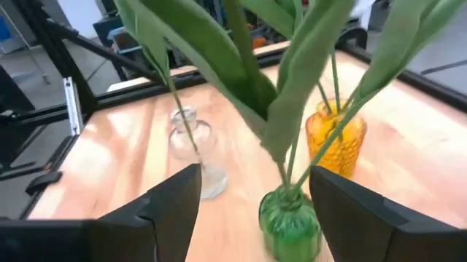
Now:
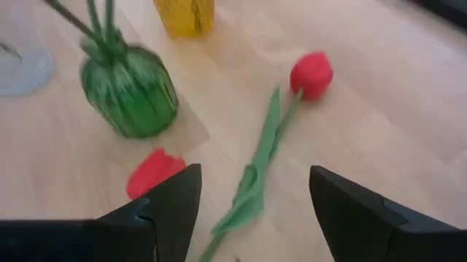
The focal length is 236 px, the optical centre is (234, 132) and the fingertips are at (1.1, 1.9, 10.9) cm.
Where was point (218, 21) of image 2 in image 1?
[358, 168]
